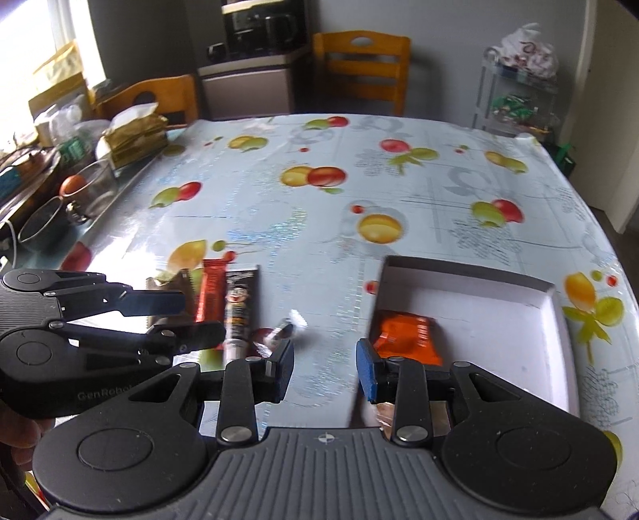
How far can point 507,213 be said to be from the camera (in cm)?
37.3

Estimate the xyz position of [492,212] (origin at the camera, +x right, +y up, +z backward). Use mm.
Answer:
(240, 88, -374)

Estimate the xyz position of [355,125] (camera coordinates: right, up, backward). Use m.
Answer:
(0.061, 0.310, -0.564)

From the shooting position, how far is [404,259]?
11.03 inches

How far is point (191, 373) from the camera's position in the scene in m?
0.080

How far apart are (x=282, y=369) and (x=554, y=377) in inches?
10.43

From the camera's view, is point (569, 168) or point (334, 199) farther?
point (569, 168)

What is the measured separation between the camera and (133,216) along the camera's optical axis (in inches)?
16.38

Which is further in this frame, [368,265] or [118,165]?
[118,165]

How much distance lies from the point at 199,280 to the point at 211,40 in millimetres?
1530

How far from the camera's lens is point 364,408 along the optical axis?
0.221 m

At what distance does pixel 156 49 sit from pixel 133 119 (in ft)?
2.962

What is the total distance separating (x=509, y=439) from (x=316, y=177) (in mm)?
437

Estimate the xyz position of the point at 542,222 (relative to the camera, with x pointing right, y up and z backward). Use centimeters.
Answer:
(32.6, 7.8, -35.8)

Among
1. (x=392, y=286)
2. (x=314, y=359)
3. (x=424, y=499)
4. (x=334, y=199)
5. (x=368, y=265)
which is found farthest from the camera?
(x=334, y=199)

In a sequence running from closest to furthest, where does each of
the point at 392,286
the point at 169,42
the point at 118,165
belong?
the point at 392,286
the point at 118,165
the point at 169,42

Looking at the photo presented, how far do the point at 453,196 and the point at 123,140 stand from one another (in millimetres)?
638

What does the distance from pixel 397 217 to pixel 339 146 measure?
0.216 meters

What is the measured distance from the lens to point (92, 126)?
1.756ft

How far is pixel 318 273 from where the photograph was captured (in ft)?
1.060

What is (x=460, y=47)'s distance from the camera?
96.2 centimetres

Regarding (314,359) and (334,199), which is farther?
(334,199)

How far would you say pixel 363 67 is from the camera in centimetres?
109.4
